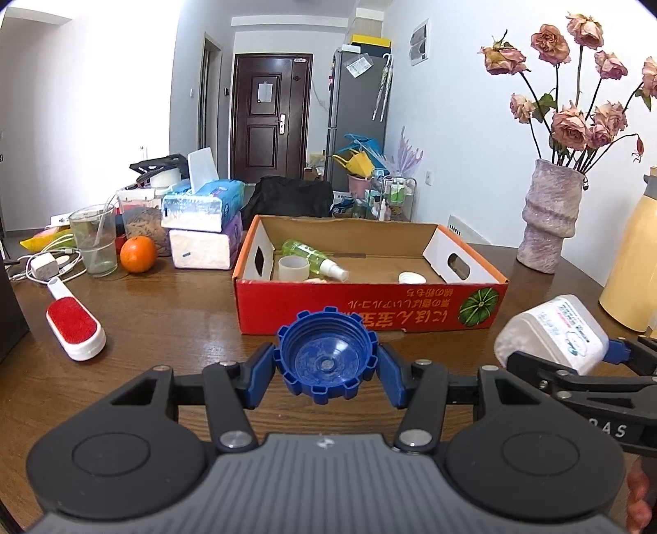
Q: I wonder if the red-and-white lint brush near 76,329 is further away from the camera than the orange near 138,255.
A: No.
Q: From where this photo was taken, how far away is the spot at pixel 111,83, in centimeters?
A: 185.8 cm.
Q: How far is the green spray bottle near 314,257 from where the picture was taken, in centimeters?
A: 46.6 cm.
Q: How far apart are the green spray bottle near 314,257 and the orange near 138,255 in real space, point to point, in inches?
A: 11.0 in.
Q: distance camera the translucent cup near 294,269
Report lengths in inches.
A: 16.9 in.
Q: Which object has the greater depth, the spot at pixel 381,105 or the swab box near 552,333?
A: The spot at pixel 381,105.
